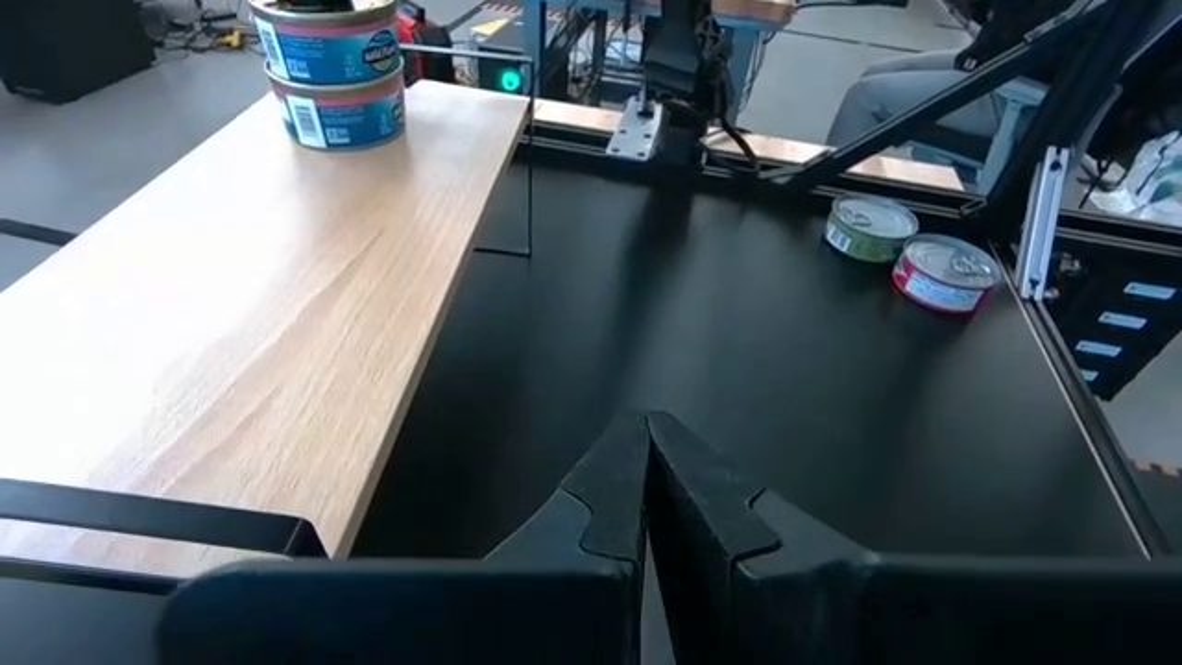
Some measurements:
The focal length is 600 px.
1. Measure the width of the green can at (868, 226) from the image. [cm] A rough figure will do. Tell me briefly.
From the image, the width of the green can at (868, 226) is estimated at 8 centimeters.
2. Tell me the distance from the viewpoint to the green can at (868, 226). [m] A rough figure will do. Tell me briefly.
The estimated depth of the green can at (868, 226) from the camera is 0.60 meters.
